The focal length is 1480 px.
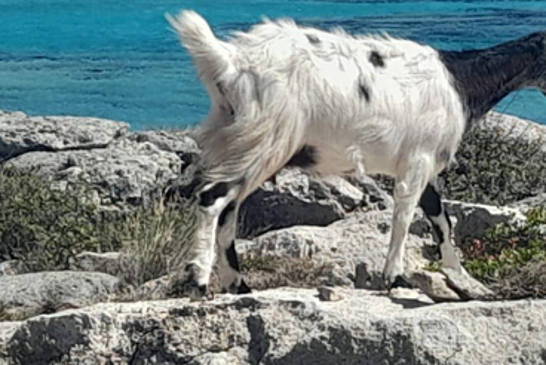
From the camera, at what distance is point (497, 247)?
34.3 ft

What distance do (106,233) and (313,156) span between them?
5.36 metres

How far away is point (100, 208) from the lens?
14553mm

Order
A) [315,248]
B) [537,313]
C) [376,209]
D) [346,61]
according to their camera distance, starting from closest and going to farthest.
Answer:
1. [537,313]
2. [346,61]
3. [315,248]
4. [376,209]

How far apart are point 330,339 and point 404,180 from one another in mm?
1720

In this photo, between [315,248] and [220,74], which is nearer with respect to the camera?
[220,74]

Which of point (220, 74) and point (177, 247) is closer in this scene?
point (220, 74)

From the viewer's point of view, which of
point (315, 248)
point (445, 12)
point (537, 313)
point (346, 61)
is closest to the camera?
point (537, 313)

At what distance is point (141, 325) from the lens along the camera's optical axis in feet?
22.9

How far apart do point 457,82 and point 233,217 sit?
154 centimetres

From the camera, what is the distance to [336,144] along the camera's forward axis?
7.99 m

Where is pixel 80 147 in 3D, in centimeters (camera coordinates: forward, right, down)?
(1780, -228, -42)

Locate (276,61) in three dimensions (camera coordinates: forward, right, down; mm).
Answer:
(7754, 19, -631)

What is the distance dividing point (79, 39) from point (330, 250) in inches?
1371

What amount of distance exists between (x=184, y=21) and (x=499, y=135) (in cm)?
864

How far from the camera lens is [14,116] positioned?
19498mm

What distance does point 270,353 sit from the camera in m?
6.71

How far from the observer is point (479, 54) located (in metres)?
8.67

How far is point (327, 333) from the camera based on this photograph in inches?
263

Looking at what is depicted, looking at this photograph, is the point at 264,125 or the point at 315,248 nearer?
the point at 264,125

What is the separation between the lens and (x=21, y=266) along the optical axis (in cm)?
1271

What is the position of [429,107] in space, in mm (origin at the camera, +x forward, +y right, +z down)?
(8219, 870, -417)

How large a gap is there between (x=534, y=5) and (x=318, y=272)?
144 feet
